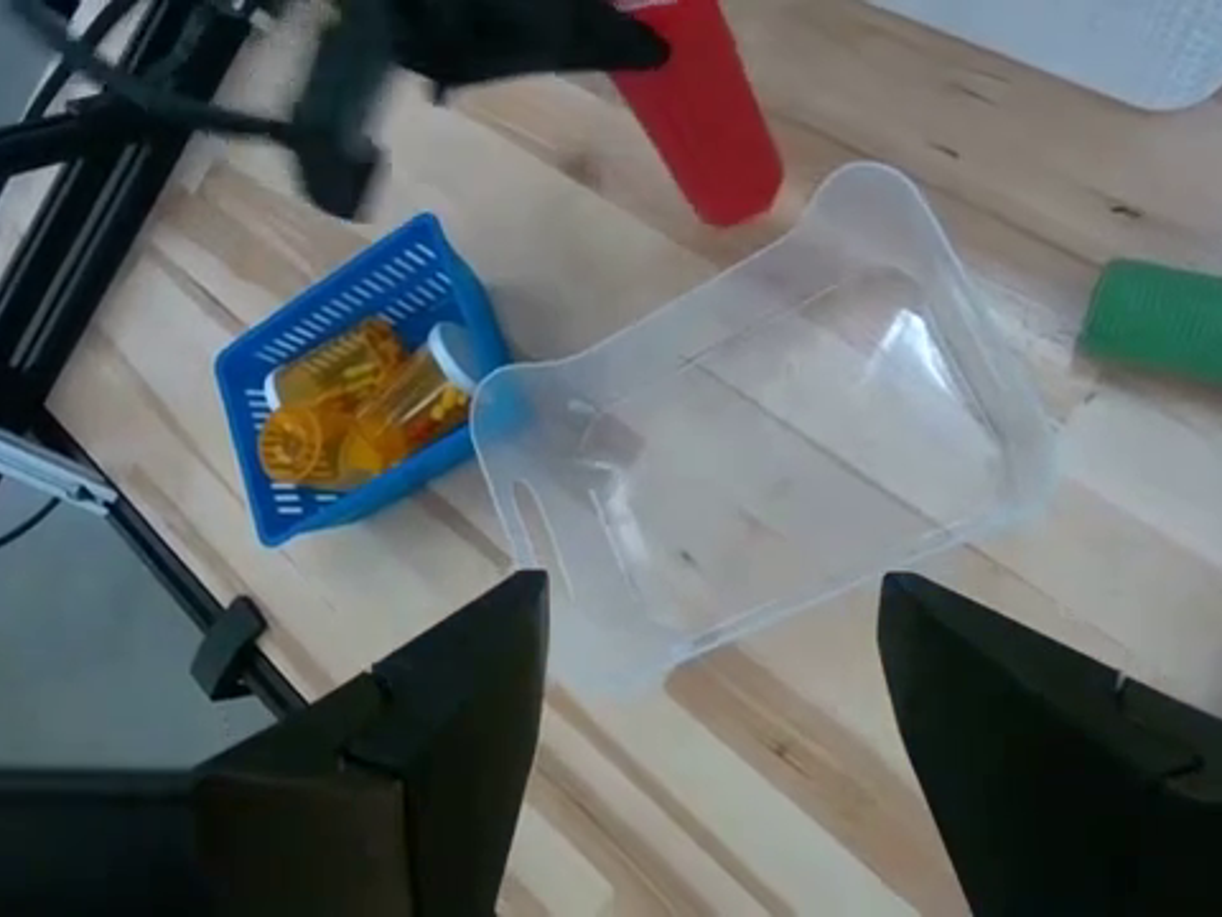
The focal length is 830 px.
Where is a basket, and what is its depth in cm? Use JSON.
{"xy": [408, 284], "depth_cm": 43.1}
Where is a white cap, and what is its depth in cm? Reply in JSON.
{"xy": [446, 340], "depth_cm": 39.6}
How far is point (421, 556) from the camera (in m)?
0.44
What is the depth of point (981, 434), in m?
0.34
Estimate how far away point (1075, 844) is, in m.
0.07
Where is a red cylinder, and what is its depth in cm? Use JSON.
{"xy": [696, 105], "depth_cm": 30.6}
